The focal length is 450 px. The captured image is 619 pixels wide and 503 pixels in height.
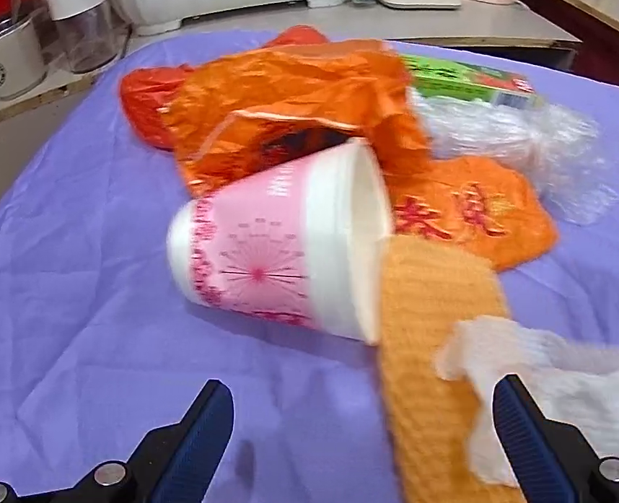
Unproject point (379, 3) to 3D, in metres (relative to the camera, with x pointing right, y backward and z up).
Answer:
(0.103, -0.627, 0.399)

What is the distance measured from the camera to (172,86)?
0.280 m

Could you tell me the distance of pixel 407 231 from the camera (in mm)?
224

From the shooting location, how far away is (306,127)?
174mm

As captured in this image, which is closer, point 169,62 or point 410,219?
point 410,219

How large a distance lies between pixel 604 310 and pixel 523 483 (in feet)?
0.563

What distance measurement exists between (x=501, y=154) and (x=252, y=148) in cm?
15.4

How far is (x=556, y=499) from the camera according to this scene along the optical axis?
6.5 cm

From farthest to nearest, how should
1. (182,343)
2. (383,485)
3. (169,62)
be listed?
(169,62), (182,343), (383,485)

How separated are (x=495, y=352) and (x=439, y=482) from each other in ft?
0.180

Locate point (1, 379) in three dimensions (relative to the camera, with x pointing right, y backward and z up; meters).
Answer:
(-0.166, -0.188, -0.065)

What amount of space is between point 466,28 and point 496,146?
0.427 m

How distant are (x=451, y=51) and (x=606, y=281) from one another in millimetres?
305

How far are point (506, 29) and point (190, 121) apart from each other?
580mm

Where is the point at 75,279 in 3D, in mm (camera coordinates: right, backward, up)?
(-135, -230, -15)

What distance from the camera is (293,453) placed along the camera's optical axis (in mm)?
166

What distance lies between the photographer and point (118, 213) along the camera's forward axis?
0.263 meters

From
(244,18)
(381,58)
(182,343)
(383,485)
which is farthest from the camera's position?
(244,18)

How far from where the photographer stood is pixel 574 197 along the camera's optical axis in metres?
0.245

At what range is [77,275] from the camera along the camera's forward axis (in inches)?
9.09

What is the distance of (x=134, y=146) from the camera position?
0.309 meters

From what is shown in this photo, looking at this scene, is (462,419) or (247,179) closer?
(462,419)

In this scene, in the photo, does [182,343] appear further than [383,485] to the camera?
Yes
